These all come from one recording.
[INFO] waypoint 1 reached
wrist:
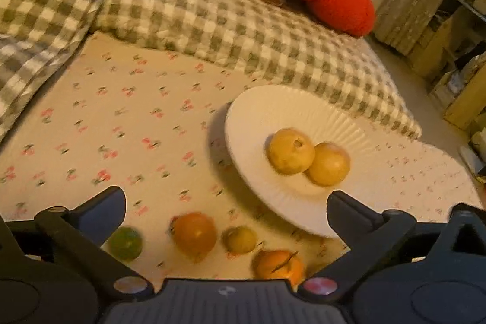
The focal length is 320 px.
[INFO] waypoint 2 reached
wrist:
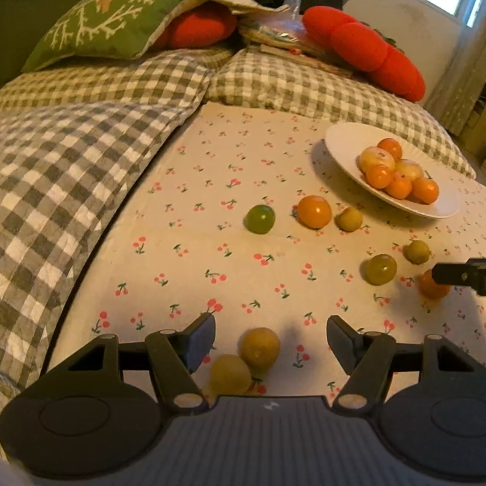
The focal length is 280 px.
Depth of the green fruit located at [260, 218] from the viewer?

From the lens, the green fruit located at [260, 218] is about 252 millimetres away.

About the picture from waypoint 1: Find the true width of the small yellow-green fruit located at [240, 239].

In reality, the small yellow-green fruit located at [240, 239] is 30 millimetres wide.

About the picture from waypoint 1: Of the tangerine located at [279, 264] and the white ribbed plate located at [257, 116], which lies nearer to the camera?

Comparing the tangerine located at [279, 264] and the white ribbed plate located at [257, 116], the smaller distance from the camera belongs to the tangerine.

